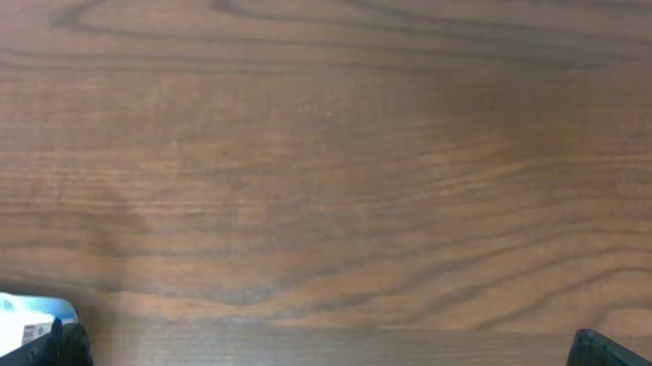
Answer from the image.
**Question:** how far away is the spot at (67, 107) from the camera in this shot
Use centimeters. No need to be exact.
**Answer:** 39 centimeters

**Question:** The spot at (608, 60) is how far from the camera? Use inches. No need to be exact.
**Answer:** 14 inches

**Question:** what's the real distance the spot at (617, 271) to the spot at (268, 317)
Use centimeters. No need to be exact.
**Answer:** 24 centimeters

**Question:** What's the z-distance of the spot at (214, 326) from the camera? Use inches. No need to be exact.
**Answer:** 13 inches

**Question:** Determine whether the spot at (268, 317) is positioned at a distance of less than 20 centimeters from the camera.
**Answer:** No

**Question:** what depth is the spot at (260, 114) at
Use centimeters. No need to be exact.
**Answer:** 37 centimeters

